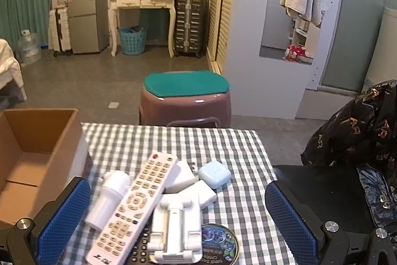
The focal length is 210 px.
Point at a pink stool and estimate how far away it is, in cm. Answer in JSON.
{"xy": [185, 101], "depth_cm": 69.7}
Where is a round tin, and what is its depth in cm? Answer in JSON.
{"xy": [222, 251], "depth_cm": 23.7}
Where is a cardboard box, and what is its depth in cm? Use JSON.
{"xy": [19, 163], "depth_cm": 35.4}
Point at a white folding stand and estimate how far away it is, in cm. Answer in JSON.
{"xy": [177, 235], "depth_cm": 23.7}
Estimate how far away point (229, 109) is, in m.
0.777
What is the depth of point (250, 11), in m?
1.051
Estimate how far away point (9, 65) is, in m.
1.260
